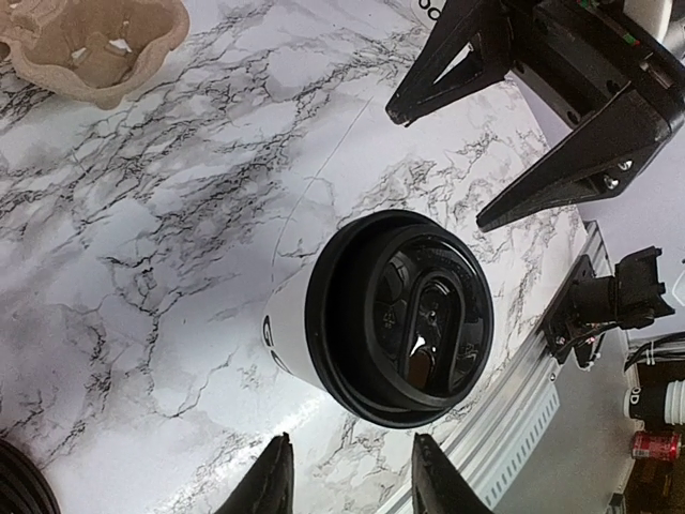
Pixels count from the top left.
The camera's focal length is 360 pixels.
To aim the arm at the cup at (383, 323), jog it 1cm to the right and 2cm up.
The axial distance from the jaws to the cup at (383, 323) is 4cm.
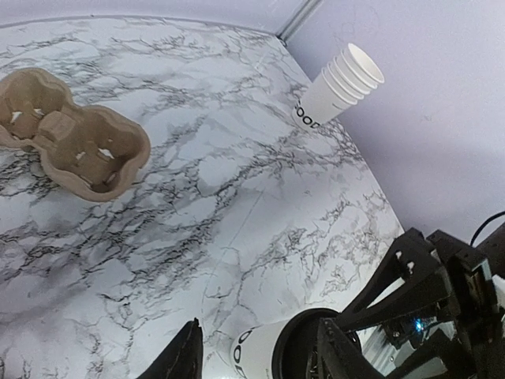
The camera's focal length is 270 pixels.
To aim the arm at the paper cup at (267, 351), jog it 1cm to the right and 10cm down.
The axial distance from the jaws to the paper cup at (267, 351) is 5cm.
